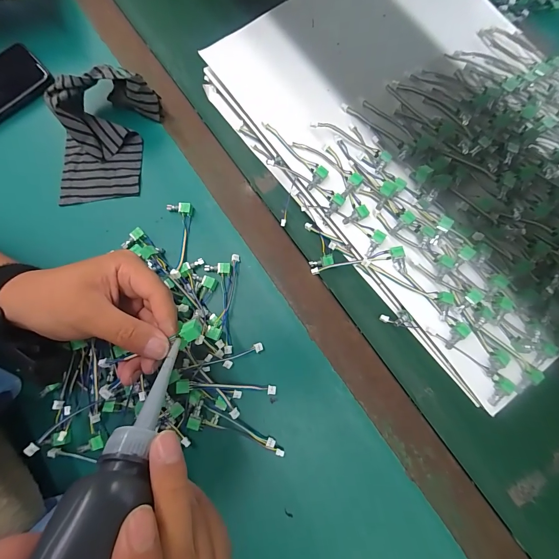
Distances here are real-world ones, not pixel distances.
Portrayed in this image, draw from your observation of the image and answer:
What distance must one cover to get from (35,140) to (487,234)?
572 millimetres

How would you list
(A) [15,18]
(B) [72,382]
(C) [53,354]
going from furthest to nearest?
(A) [15,18], (B) [72,382], (C) [53,354]

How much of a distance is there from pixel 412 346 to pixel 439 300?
0.204 ft

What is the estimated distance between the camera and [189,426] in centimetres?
29.3

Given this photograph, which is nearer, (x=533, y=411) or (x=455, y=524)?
(x=455, y=524)

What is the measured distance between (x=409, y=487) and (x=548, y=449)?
0.15 m

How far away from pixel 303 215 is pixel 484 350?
235 mm

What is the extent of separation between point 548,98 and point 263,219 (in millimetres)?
360

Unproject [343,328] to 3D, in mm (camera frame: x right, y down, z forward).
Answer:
(68, 51, 326)

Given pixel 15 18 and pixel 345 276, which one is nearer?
pixel 345 276

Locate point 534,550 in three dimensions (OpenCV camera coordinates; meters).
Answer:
(0.231, 0.246, 0.280)

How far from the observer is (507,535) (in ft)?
0.92

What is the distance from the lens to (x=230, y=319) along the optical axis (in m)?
0.33

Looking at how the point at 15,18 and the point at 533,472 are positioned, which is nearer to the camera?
the point at 533,472

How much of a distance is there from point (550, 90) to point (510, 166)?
0.13 meters

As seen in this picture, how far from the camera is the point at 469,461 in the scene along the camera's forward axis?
30.5cm

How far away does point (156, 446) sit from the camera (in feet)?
0.50

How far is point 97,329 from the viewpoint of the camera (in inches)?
8.48

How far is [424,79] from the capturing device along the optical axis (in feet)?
1.17

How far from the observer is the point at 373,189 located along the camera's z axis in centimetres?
32.0

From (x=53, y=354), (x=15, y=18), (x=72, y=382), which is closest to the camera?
(x=53, y=354)

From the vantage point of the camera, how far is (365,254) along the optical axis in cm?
32.2

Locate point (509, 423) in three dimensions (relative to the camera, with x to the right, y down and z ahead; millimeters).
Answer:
(235, 147, 316)
